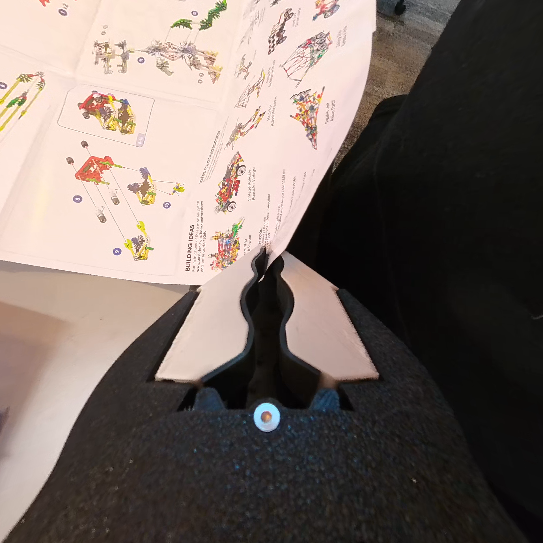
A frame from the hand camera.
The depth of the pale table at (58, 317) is 18.5 cm.
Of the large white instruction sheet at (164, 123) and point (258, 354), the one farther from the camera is the large white instruction sheet at (164, 123).
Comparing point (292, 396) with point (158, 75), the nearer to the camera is point (292, 396).
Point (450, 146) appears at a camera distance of 14.2 cm.
